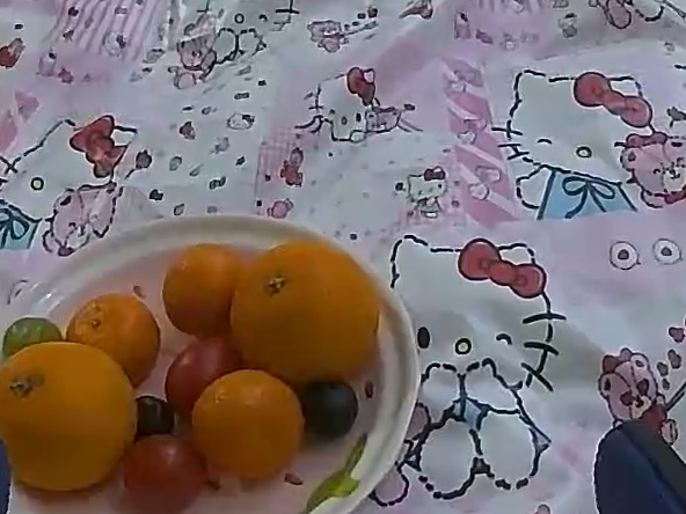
[INFO] the large orange at pixel (307, 310) depth: 28.0cm
[INFO] the large orange at pixel (307, 310) aperture needed: 6.1cm
